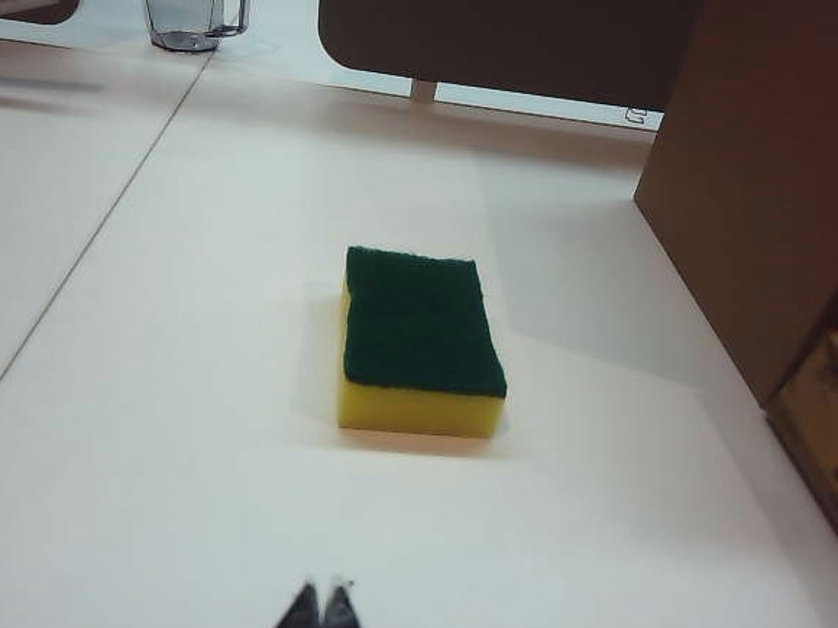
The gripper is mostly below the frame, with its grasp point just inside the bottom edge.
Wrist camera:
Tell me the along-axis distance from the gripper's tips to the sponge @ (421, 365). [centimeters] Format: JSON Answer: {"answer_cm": 17.7}
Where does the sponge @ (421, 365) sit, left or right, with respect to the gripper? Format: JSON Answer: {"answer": "right"}
